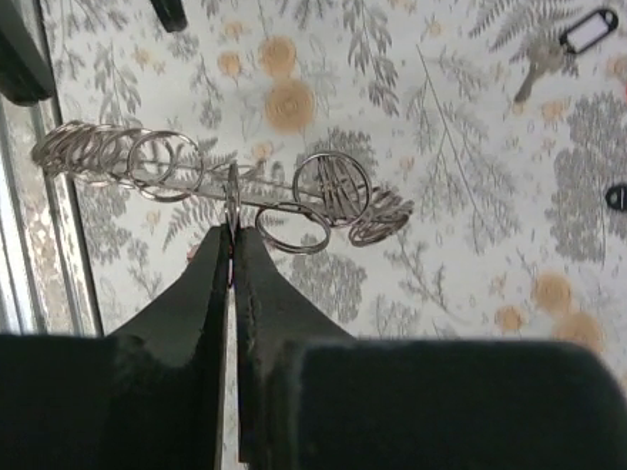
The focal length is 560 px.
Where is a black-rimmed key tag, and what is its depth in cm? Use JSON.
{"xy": [600, 23], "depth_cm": 42.4}
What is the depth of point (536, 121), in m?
0.430
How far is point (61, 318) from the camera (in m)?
0.452
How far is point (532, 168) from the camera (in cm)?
43.0
